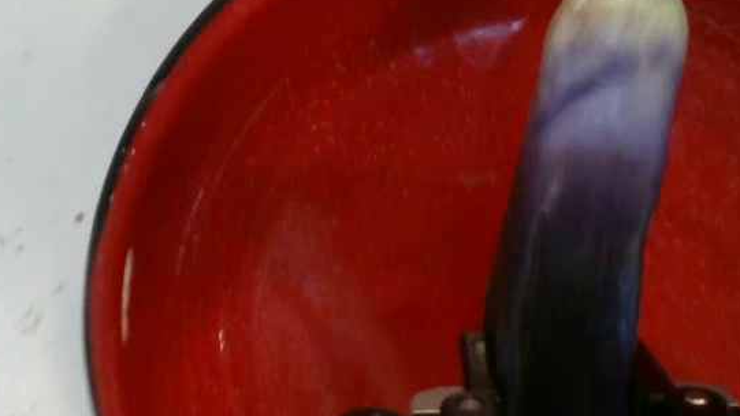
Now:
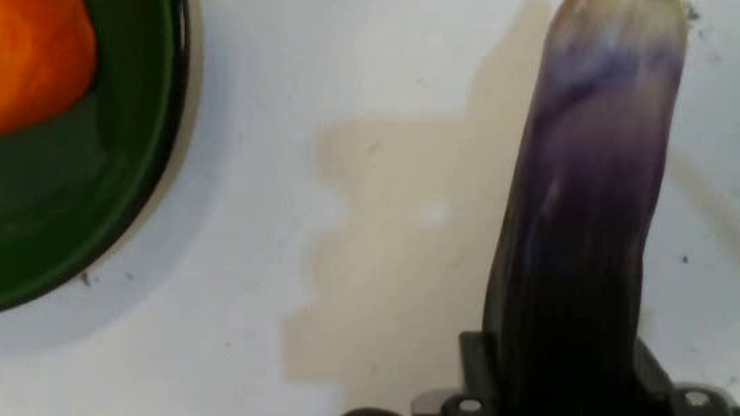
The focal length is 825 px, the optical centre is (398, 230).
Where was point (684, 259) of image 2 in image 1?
out of view
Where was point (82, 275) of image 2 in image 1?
out of view
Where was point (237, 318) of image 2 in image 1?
out of view
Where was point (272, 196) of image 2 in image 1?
out of view
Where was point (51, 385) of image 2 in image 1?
out of view
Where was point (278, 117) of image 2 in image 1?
out of view
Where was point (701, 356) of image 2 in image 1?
out of view
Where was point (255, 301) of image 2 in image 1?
out of view
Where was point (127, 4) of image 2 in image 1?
out of view
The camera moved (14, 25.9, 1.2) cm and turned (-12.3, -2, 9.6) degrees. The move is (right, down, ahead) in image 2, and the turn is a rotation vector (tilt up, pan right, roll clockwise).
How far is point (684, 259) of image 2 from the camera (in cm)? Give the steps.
Same point in image 1: out of view, so can't triangulate
Depth ≈ 31.5 cm
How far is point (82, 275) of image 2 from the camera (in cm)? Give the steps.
Same point in image 1: out of view, so can't triangulate
Depth ≈ 33.3 cm
